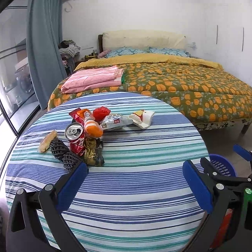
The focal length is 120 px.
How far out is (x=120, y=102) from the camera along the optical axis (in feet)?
1.583

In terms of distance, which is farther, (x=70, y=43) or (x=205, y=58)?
(x=205, y=58)

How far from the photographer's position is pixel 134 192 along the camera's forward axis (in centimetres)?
20.5

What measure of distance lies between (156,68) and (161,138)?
755 mm

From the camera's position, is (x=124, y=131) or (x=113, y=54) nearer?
(x=124, y=131)

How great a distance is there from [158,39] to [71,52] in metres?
1.657

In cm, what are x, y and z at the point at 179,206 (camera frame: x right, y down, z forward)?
(9.7, 15.1, 16.7)

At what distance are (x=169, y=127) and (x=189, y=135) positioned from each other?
6.6 centimetres

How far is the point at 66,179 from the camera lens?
7.8 cm

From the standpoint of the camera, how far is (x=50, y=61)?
1350 millimetres

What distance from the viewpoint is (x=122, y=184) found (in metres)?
0.220

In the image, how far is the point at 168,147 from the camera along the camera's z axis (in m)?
0.283

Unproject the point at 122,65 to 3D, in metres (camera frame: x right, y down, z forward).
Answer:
(-0.043, -0.539, 0.967)

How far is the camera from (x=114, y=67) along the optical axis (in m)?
0.740

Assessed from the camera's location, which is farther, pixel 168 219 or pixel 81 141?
pixel 81 141

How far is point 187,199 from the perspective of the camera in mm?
175

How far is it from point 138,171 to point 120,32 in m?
2.399
